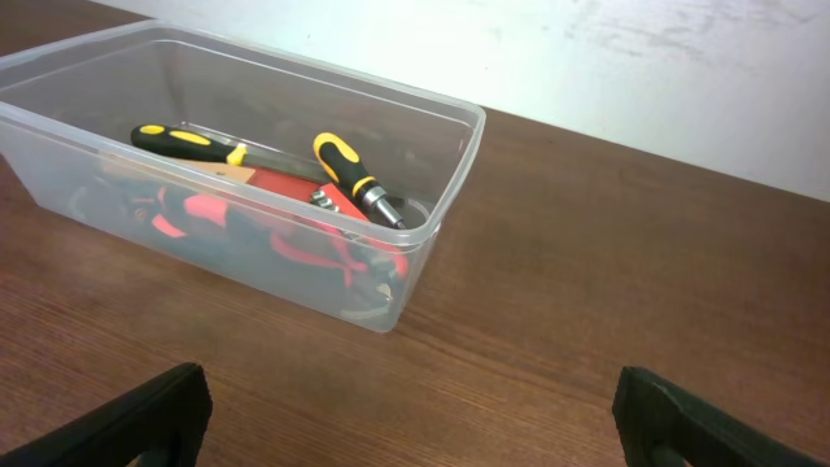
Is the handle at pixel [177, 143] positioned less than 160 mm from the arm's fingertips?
No
